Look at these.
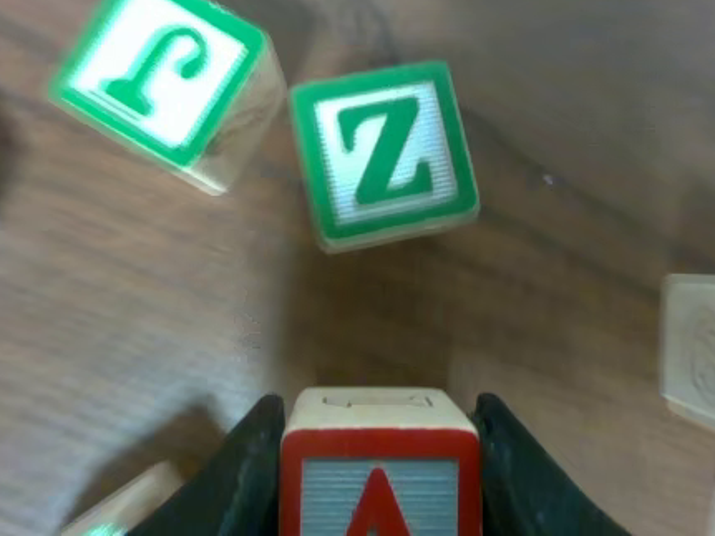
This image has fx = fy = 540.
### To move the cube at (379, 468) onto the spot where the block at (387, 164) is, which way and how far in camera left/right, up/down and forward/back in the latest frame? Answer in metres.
right: 0.002, up: 0.045, forward: 0.024

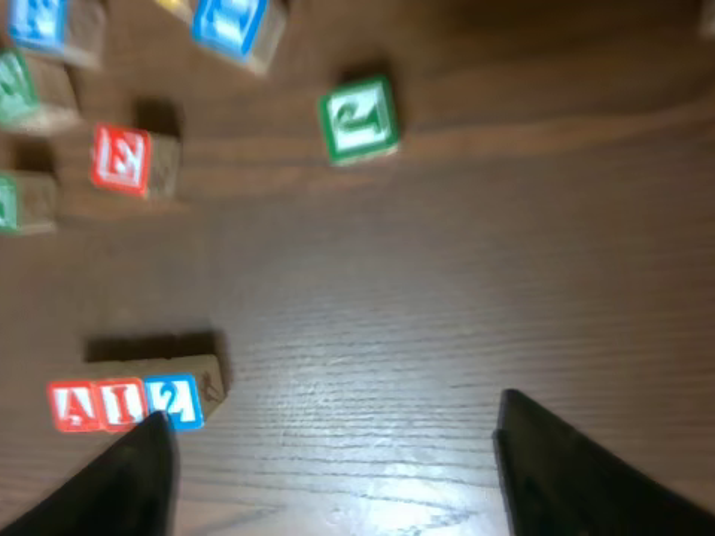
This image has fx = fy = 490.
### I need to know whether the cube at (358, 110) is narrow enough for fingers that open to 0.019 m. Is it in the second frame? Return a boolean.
false

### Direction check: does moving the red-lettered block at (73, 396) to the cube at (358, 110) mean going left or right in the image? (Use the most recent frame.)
right

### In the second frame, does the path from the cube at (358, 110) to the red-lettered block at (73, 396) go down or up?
down

